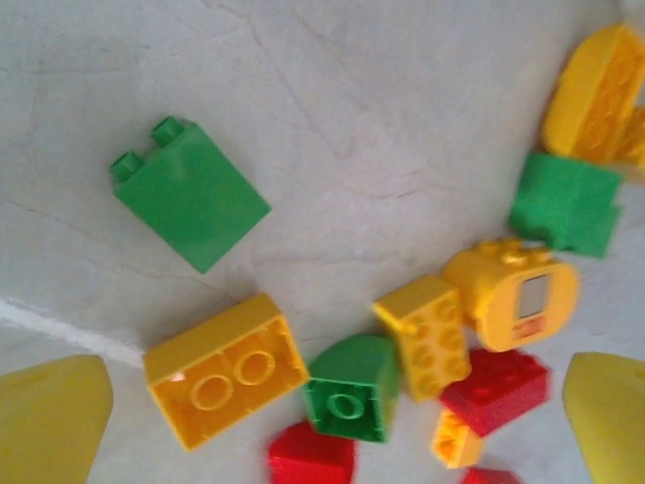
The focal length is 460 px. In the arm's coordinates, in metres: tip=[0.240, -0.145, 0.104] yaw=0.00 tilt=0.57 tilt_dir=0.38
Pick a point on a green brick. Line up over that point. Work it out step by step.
Green brick: at (188, 193)
Spot straight below the gripper: (226, 267)
Error right in the picture ≈ -0.010 m
Error up in the picture ≈ 0.027 m
Picture right, in the arm's axes = (cos(yaw), sin(yaw)) = (cos(0.00), sin(0.00)) = (1.000, 0.000)
Picture up, in the arm's axes = (-sin(yaw), cos(yaw)) = (0.000, 1.000)
Move = error right · picture right + error up · picture up = -0.010 · (1.000, 0.000) + 0.027 · (0.000, 1.000) = (-0.010, 0.027) m
Goal = tip + move = (0.240, -0.145) + (-0.010, 0.027) = (0.230, -0.118) m
Length of the move = √((-0.010)² + 0.027²) = 0.029 m
Already lined up (within 0.02 m)? 0.029 ≥ 0.02, so no
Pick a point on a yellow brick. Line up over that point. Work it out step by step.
Yellow brick: at (225, 366)
Spot straight below the gripper: (226, 267)
Error right in the picture ≈ -0.004 m
Error up in the picture ≈ -0.034 m
Picture right, in the arm's axes = (cos(yaw), sin(yaw)) = (cos(0.00), sin(0.00)) = (1.000, 0.000)
Picture up, in the arm's axes = (-sin(yaw), cos(yaw)) = (0.000, 1.000)
Move = error right · picture right + error up · picture up = -0.004 · (1.000, 0.000) + (-0.034) · (0.000, 1.000) = (-0.004, -0.034) m
Goal = tip + move = (0.240, -0.145) + (-0.004, -0.034) = (0.236, -0.179) m
Length of the move = √((-0.004)² + (-0.034)²) = 0.034 m
Already lined up (within 0.02 m)? 0.034 ≥ 0.02, so no
